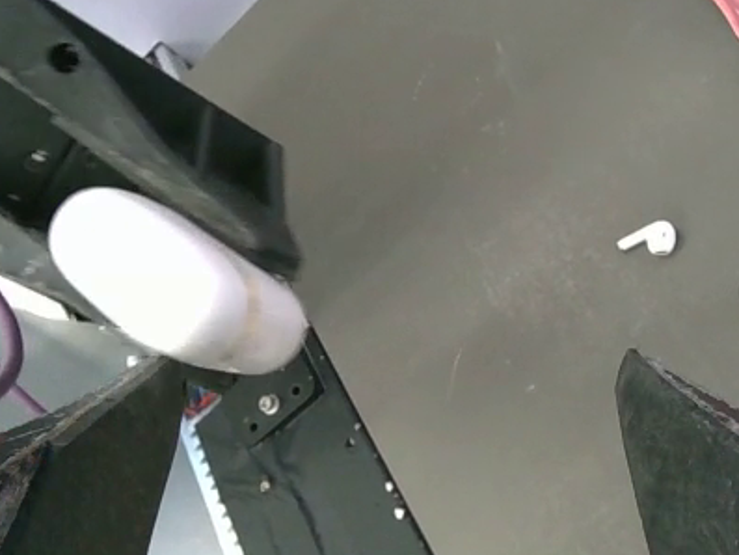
the point at (680, 224) camera distance - 39.0 cm
range to the point at (542, 0) - 48.4 cm
the point at (38, 552) depth from viewpoint - 9.4 cm
point-to-point distance the point at (77, 498)–the point at (542, 0) - 46.5 cm
viewer distance to the point at (533, 218) - 44.0 cm
